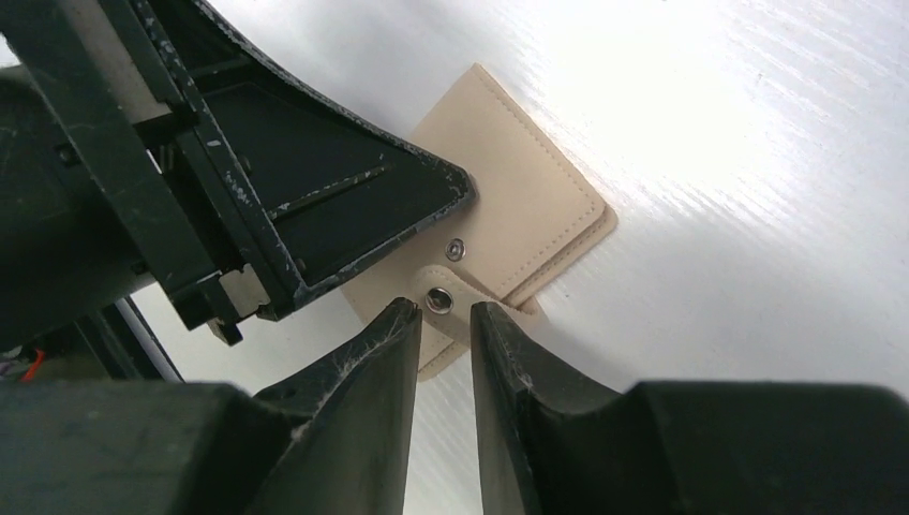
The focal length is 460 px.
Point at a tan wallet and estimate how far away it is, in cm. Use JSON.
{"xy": [500, 249], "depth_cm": 17.7}
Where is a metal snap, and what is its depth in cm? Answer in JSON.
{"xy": [440, 303], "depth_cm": 17.5}
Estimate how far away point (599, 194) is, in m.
0.165
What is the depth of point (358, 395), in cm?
7.4
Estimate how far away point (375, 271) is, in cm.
20.2
